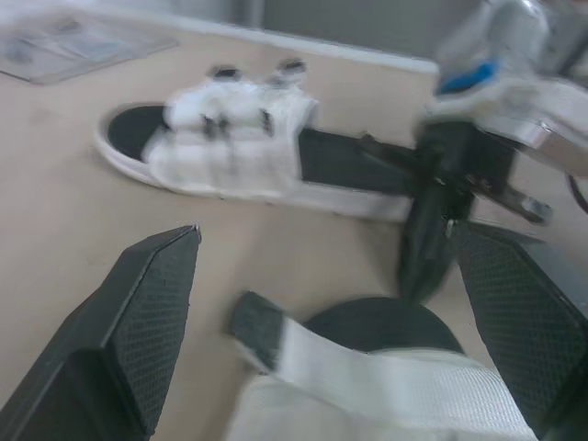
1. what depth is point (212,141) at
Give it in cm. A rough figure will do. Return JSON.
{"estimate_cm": 24}
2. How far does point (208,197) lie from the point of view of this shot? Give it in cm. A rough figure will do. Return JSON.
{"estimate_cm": 26}
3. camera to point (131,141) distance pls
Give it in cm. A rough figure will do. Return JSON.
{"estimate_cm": 26}
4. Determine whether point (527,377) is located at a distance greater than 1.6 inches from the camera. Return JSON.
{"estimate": true}
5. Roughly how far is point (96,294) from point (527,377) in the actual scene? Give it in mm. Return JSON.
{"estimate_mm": 83}
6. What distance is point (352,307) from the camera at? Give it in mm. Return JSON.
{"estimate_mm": 187}
